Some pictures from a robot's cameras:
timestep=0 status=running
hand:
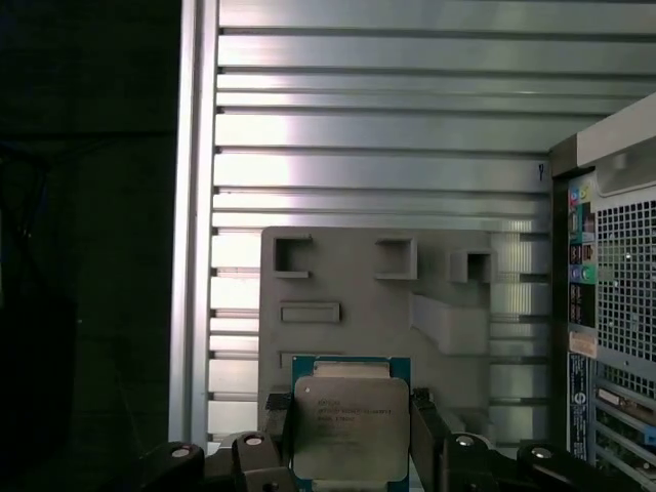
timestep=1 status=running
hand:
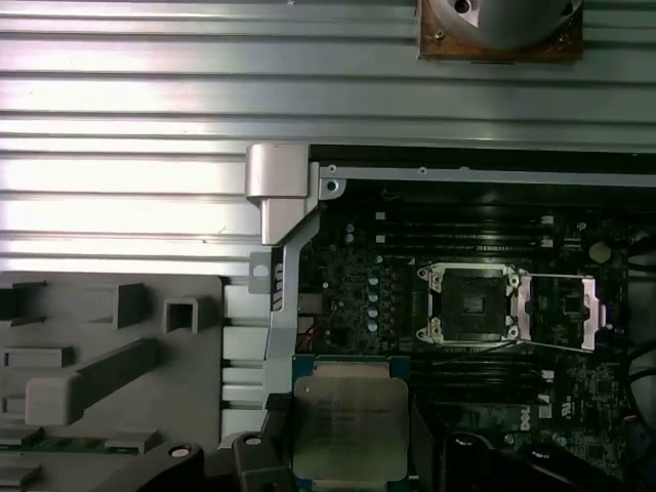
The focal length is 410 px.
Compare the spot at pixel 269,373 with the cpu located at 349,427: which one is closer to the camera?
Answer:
the cpu located at 349,427
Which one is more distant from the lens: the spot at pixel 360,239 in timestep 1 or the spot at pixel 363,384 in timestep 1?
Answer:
the spot at pixel 360,239 in timestep 1
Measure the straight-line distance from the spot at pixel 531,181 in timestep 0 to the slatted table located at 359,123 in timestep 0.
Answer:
approx. 177 millimetres
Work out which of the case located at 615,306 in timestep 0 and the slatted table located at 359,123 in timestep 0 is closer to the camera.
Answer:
the case
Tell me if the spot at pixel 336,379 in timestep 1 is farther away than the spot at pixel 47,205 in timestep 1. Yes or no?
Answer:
no
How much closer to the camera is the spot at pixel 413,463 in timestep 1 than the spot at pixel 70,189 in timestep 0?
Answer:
1113 millimetres
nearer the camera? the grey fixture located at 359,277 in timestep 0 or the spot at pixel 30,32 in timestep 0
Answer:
the grey fixture located at 359,277 in timestep 0
